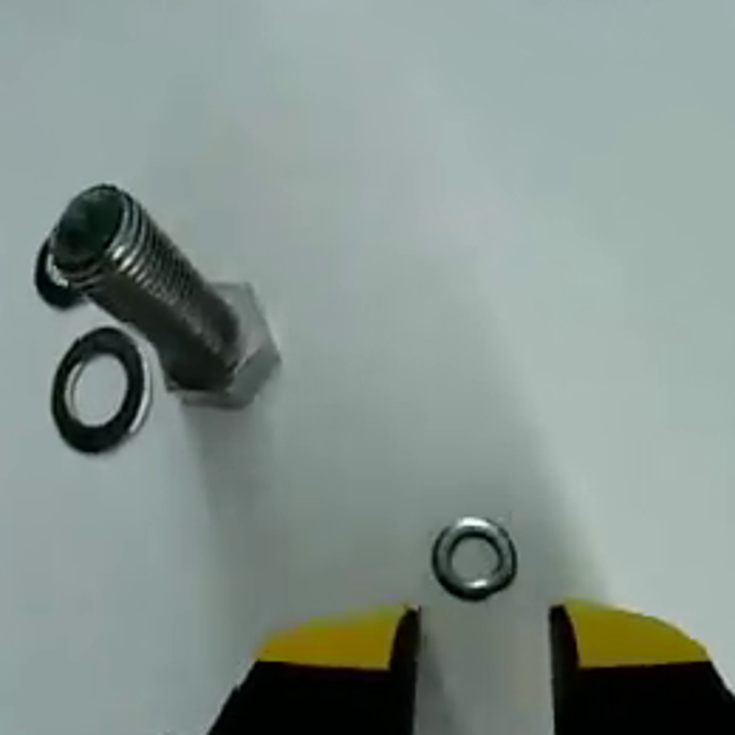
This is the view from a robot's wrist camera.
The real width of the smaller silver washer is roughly 0.7 in.
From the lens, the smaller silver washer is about 5.1 in away.
